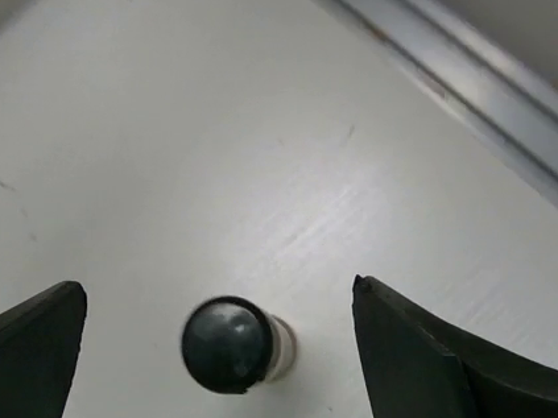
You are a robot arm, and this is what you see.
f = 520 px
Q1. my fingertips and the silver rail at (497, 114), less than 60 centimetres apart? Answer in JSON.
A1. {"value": true}

